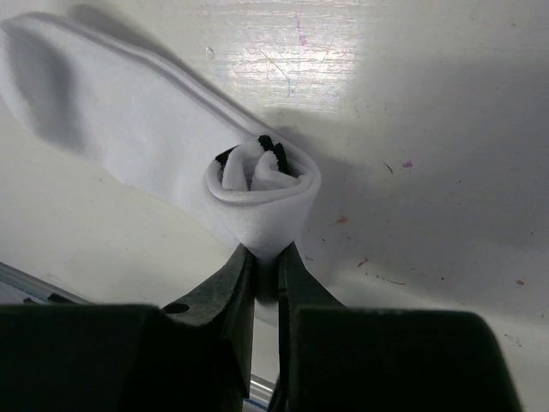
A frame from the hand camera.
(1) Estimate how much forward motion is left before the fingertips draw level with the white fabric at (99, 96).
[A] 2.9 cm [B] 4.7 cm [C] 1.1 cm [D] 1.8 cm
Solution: [B]
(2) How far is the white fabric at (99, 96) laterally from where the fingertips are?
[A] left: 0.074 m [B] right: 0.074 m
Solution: [A]
